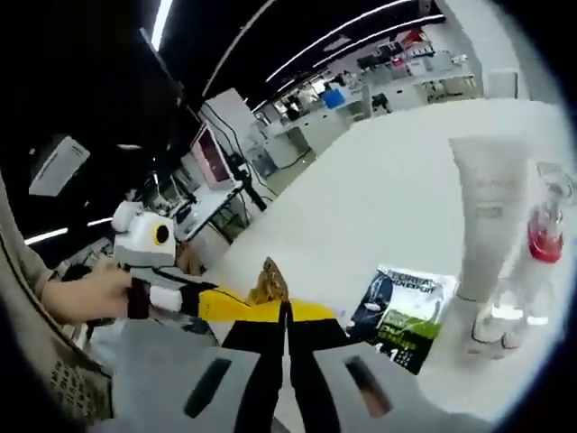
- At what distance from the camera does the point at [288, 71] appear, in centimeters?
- 424.8 cm or so.
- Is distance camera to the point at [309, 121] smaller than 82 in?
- no
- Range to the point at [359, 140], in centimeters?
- It's roughly 72.9 cm from the lens.
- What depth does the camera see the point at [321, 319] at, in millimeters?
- The point at [321, 319] sits about 81 mm away.
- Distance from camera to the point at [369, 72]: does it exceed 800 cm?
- no
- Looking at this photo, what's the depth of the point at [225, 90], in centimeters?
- It's roughly 396.3 cm from the lens.
